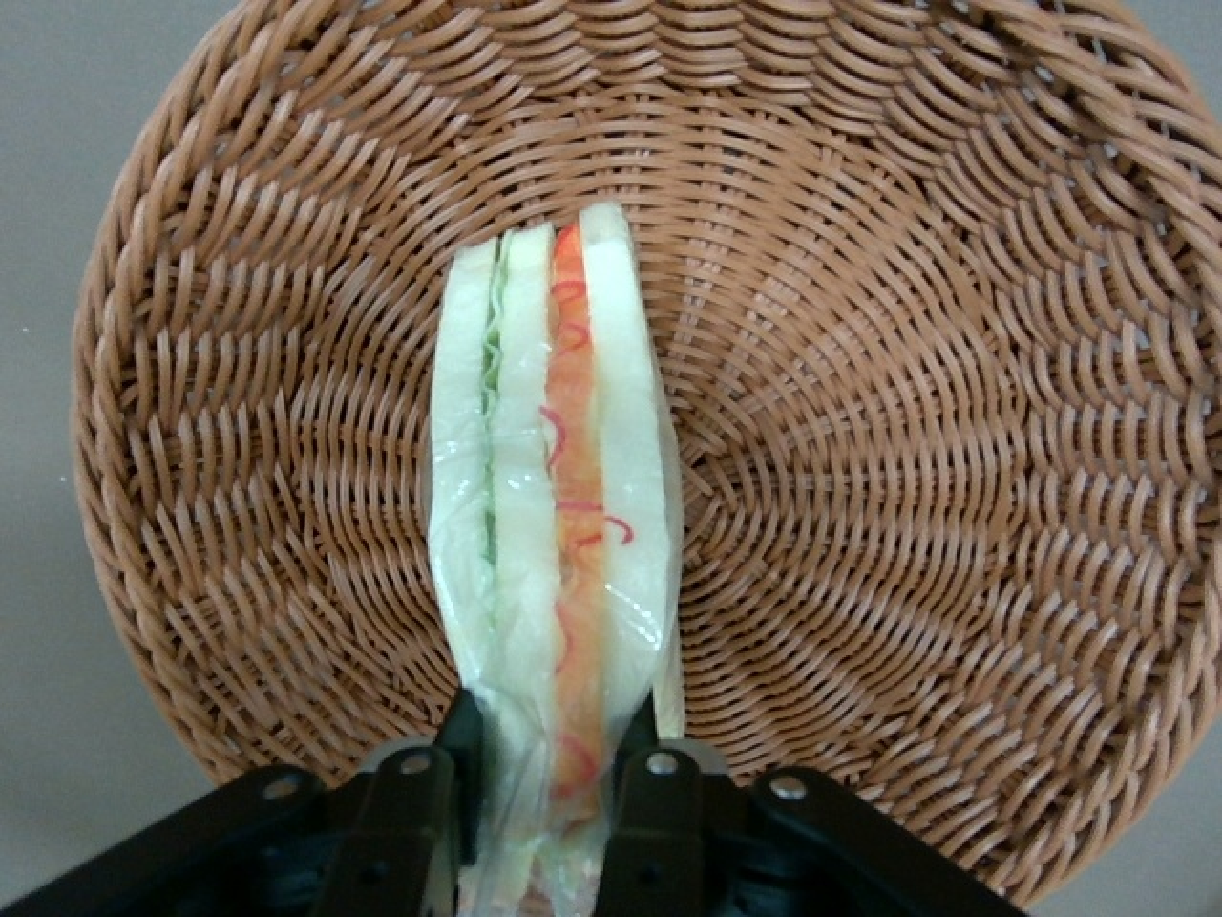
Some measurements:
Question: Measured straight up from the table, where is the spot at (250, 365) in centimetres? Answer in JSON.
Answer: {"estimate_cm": 2.6}

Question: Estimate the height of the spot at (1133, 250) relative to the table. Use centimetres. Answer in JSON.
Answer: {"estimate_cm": 5.0}

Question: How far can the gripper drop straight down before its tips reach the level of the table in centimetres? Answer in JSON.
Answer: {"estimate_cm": 8.4}

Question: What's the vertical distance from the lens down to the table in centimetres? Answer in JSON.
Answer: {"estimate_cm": 22.7}

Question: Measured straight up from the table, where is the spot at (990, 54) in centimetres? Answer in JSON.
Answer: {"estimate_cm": 4.9}

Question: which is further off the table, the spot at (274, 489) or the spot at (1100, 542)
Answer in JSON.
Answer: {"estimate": "spot at (1100, 542)"}

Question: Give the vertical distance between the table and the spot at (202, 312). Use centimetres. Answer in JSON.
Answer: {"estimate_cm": 4.0}

